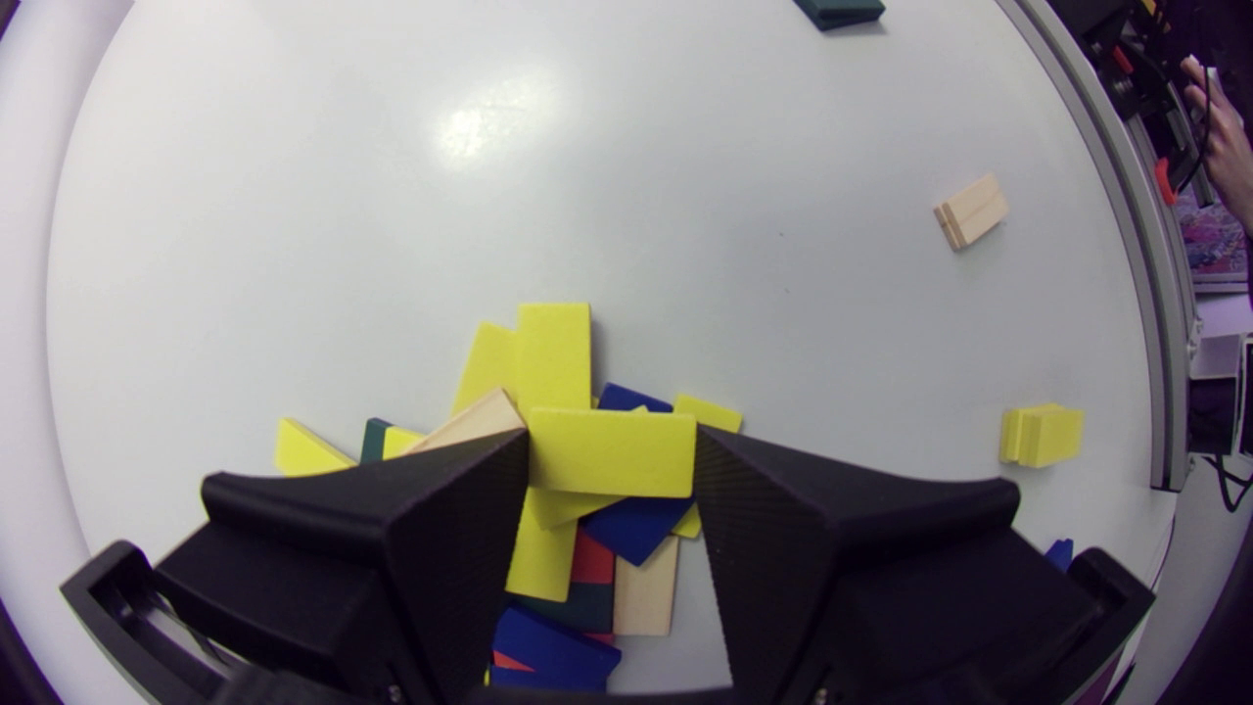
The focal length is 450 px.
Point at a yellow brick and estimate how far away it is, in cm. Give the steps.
Location: (554, 324)
Edges: (551, 304), (553, 407)
Apparent size = √((553 - 551)² + (407 - 304)²) = 103 px
Physical size ≈ 2.9 cm
Distance from the camera = focal length · physical size / apparent size = 450 · 2.9 / 103 = 12.7 cm
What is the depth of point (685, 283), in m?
0.138
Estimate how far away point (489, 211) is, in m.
0.142
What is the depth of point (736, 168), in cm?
14.1
